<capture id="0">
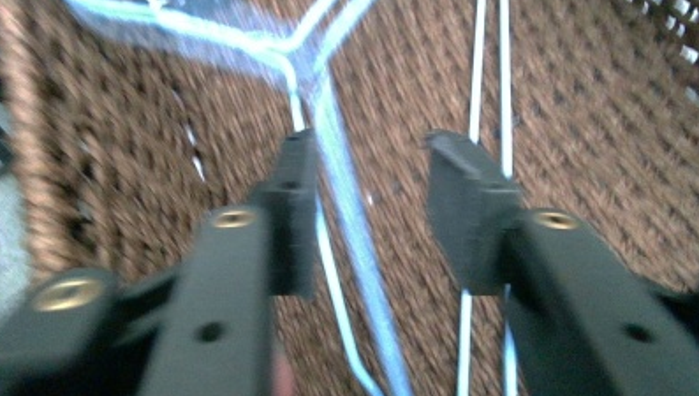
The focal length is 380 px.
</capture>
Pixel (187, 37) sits 0.242 m from the camera.
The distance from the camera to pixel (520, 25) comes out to 0.212 m.
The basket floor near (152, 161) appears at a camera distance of 0.150 m.
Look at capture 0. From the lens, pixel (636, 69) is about 0.195 m away.
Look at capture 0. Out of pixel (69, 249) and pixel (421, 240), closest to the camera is pixel (69, 249).
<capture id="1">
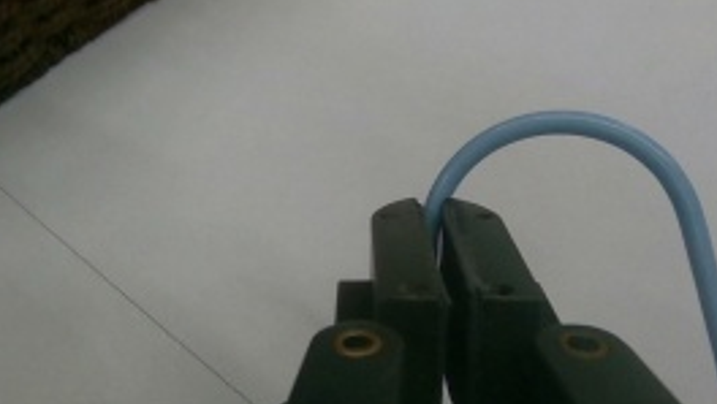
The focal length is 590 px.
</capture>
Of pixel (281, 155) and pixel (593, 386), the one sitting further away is pixel (281, 155).
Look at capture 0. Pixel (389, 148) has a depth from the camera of 0.201 m.
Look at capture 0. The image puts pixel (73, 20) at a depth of 0.138 m.
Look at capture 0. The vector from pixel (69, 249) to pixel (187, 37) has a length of 0.199 m.
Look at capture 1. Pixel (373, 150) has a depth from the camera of 0.241 m.
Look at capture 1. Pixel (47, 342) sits 0.203 m from the camera.
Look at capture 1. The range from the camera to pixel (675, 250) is 0.210 m.
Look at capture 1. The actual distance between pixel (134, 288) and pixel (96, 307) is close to 0.014 m.
